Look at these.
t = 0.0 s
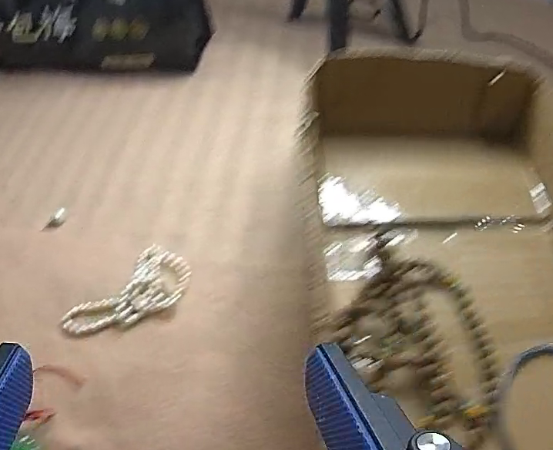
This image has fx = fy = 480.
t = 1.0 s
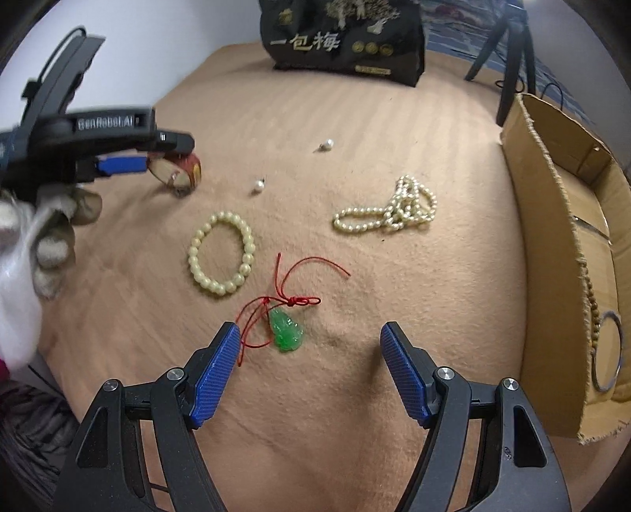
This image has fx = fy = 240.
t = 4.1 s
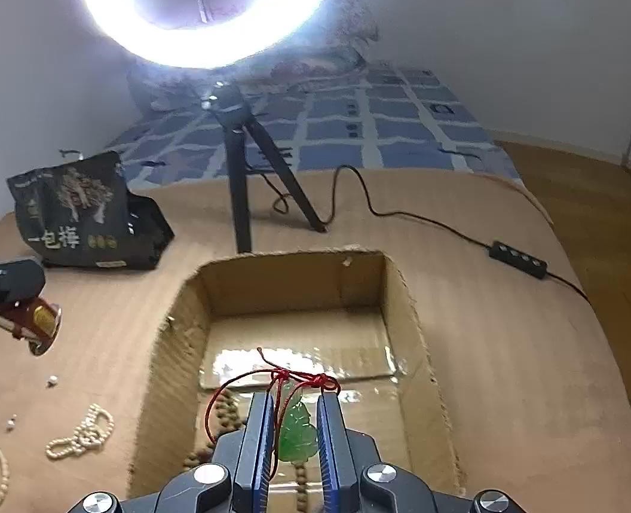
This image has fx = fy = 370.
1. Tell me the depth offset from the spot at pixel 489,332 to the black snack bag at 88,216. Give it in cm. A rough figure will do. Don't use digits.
eight centimetres
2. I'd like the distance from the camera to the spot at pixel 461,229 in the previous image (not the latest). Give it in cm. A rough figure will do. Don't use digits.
fourteen centimetres
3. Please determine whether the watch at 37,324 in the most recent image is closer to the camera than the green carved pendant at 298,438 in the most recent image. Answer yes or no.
no
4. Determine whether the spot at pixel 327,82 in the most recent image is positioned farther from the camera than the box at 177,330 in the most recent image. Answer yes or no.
yes
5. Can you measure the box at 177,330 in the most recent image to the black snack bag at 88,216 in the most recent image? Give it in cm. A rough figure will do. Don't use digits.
twenty-four centimetres
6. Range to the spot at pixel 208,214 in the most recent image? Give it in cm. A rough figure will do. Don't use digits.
forty-nine centimetres
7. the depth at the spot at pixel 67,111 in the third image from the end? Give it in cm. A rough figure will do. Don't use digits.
thirty-six centimetres
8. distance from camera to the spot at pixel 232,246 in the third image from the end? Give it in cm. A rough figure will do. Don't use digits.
twenty-eight centimetres
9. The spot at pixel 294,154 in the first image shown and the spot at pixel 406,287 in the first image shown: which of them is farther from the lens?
the spot at pixel 294,154 in the first image shown
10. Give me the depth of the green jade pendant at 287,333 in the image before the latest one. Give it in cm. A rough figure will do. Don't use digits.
thirteen centimetres
